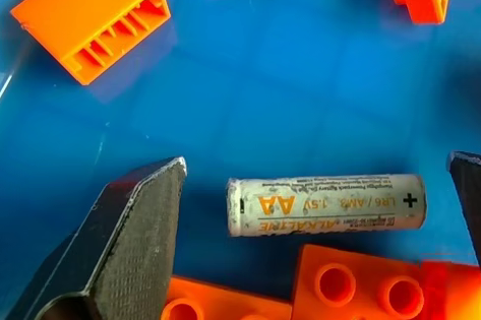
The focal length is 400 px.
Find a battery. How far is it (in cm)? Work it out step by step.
Location: (326, 205)
Opposite edges: (226, 208), (425, 201)
Span in pixels = sqrt((425 - 226)^2 + (208 - 201)^2) = 199 px
Actual span ≈ 4.7 cm
Distance from the camera = focal length * actual span / span in pixels = 400 * 4.7 / 199 = 9.4 cm
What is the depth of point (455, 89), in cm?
11.5
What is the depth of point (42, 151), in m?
0.100
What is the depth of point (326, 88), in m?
0.112
